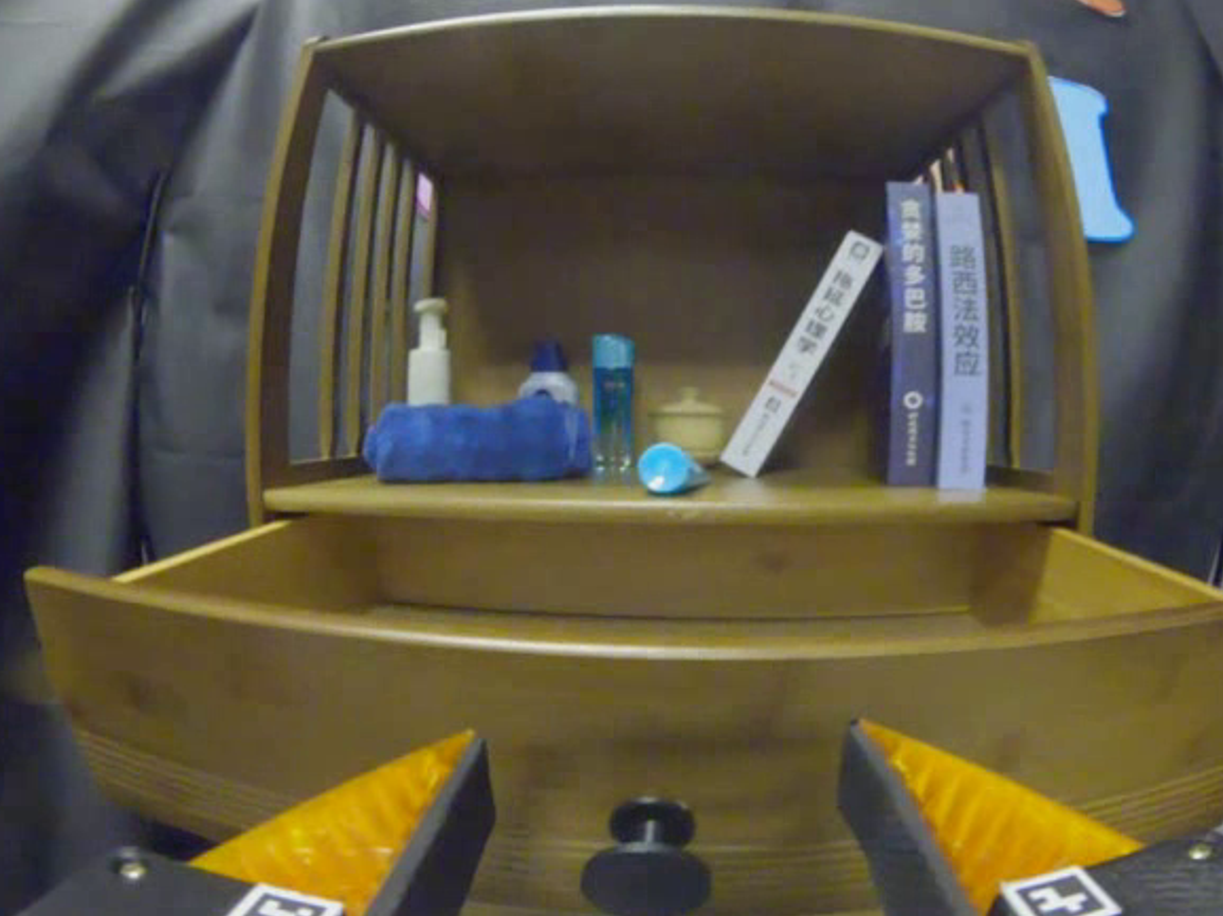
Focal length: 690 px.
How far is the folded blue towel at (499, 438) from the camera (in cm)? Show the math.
Actual size: about 17.0 cm
Edges: (364, 442), (588, 436)
Size in the image = sqrt((588 - 364)^2 + (442 - 436)^2) = 224 px
Distance = focal length * actual size / size in the image = 690 * 17.0 / 224 = 52.4 cm
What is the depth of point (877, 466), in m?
0.60
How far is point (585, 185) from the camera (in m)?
0.72
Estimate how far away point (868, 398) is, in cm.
73.1
